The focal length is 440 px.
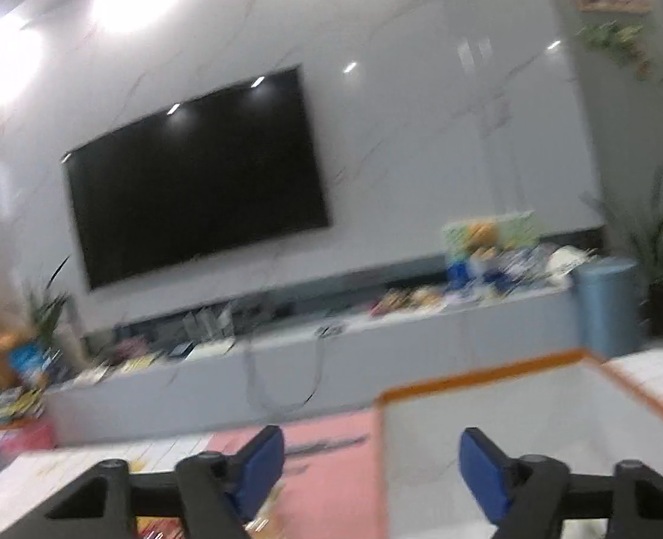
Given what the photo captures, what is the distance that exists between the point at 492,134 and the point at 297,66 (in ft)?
2.794

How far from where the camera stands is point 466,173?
1762mm

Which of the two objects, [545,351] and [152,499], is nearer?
[152,499]

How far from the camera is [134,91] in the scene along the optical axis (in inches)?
73.93

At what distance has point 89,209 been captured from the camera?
1851 millimetres

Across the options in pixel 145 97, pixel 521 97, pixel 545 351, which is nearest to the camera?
pixel 545 351

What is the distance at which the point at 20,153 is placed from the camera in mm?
1985

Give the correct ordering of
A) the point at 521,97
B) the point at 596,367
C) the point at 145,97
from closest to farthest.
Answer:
the point at 596,367, the point at 521,97, the point at 145,97

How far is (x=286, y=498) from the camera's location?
44.4 centimetres

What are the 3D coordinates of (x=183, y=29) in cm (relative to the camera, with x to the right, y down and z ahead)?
(-71.5, -115.0, 182.4)

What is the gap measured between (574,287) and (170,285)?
5.529 feet

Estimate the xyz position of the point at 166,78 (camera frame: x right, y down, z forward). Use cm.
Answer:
(-77.3, -90.2, 185.5)

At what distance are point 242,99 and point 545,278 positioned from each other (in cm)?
140.6

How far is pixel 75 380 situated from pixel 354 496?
6.265 ft

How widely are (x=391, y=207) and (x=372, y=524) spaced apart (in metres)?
1.535

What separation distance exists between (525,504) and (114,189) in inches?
81.55

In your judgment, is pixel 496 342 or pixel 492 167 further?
pixel 492 167

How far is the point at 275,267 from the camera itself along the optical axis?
74.24 inches

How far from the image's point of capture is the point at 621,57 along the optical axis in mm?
1618

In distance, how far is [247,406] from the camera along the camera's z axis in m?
1.675

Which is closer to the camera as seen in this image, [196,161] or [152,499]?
[152,499]

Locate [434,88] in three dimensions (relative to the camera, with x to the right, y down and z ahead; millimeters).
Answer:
(410, -768, 1739)

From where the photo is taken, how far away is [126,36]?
1860mm
